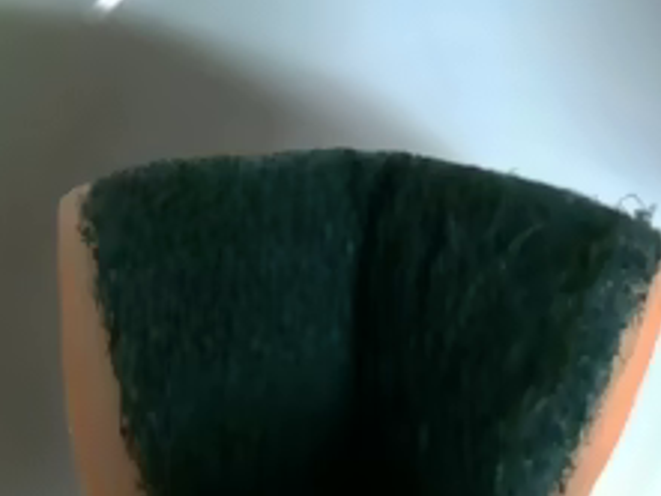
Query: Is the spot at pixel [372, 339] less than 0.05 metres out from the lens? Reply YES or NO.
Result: NO
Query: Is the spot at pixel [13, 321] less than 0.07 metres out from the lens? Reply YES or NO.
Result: NO
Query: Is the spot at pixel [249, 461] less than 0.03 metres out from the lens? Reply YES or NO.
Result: NO
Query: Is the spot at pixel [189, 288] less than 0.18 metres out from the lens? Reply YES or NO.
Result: YES
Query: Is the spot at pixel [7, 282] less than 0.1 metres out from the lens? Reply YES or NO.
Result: NO
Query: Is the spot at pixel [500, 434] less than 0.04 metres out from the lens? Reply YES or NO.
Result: NO
